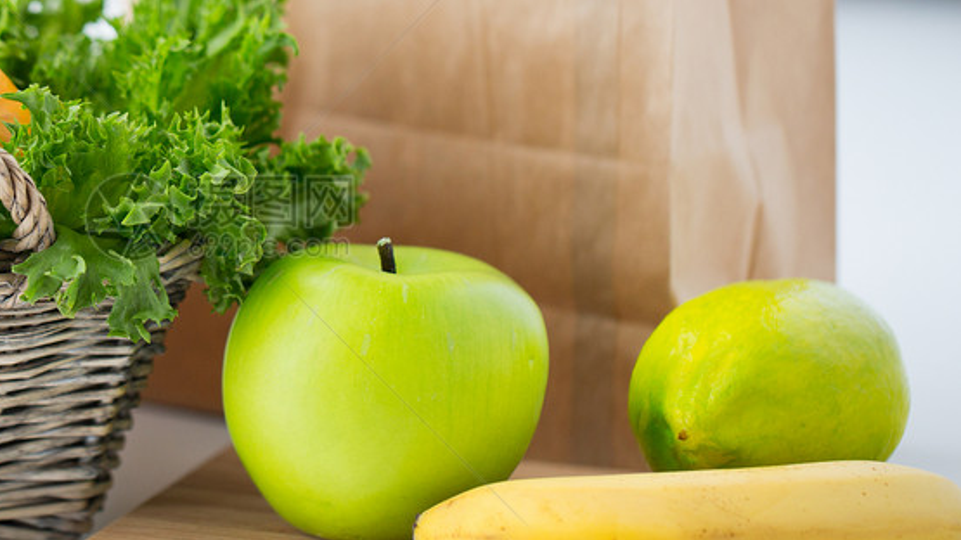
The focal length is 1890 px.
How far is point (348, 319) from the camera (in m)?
0.515
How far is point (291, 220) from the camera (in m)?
0.581
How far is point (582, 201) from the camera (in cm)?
61.1
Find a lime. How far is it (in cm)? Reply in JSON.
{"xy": [767, 379], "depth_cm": 52.5}
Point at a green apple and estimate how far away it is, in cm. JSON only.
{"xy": [380, 386], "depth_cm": 50.9}
